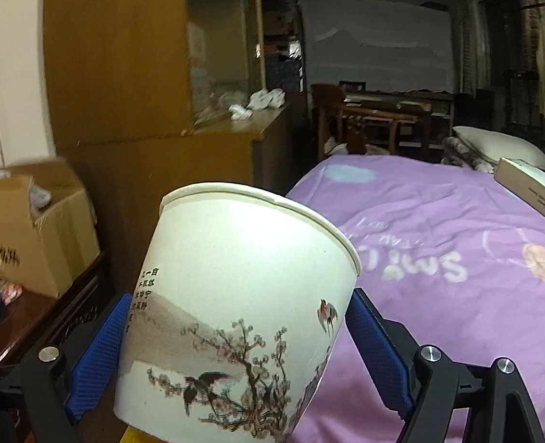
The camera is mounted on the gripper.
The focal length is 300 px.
(1) Distance from camera to the open cardboard box at (19,223) minus distance to the white paper cup at (235,319): what is it? Roughly is fine. Answer in a sentence.
Solution: Subtracting the depth of the white paper cup at (235,319) from that of the open cardboard box at (19,223) gives 32 cm.
(2) what's the gap in depth from the spot at (204,434) to the wooden cabinet at (144,55)
Roughly is fine. Answer in a sentence.
Solution: Along the viewing axis, the wooden cabinet at (144,55) lies beyond the spot at (204,434) by 42 cm.
(3) Is the camera closer to the spot at (335,30) than to the dark wooden side table at (14,329)? Yes or no?
Solution: No.
(4) Estimate the extra distance from the camera to the spot at (402,73) compared with the spot at (198,24). Roughly is fine. Answer in a sentence.
Solution: Seen from the camera, the spot at (402,73) lies further off than the spot at (198,24) by about 233 cm.
